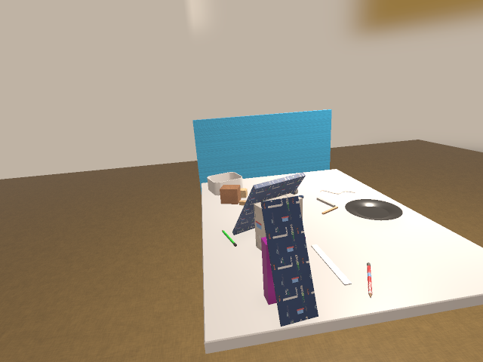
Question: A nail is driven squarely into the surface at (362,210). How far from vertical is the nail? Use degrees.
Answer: 2°.

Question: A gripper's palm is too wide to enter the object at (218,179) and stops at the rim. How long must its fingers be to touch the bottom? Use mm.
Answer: 60 millimetres.

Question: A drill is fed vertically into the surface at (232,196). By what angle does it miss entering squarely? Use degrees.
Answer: 90°.

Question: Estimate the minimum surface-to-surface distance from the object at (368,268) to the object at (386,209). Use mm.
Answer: 243 millimetres.

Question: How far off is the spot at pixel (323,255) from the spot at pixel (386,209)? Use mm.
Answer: 404 millimetres.

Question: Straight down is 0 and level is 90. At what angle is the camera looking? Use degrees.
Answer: 72°.

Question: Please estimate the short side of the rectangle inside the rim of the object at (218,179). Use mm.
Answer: 126 millimetres.

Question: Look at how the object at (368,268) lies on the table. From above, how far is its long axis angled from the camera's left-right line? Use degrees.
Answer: 68°.

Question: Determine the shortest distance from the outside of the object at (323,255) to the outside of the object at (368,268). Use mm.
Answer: 35 millimetres.

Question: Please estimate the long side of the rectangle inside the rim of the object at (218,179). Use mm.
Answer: 143 millimetres.

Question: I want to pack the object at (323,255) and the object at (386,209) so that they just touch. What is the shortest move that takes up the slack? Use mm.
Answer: 225 millimetres.

